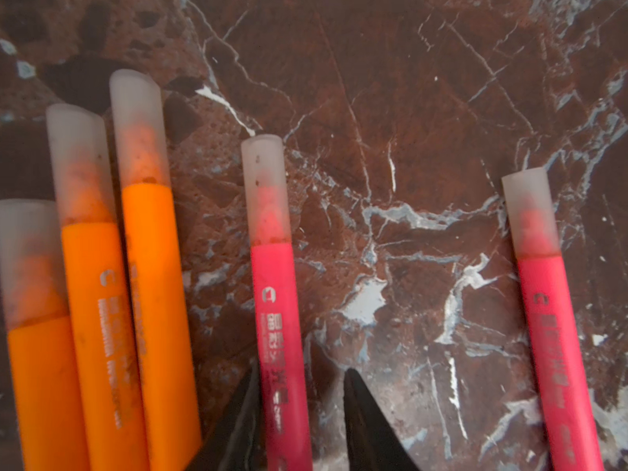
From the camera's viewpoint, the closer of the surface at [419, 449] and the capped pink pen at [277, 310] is the capped pink pen at [277, 310].
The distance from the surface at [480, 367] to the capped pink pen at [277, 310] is 9.5 centimetres.
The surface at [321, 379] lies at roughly 10.3 centimetres from the camera.
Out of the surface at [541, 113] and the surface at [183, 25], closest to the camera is the surface at [183, 25].
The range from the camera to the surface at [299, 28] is 11.1 centimetres.
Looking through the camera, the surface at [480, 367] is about 11.9 centimetres away.
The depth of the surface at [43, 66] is 9.0 centimetres.
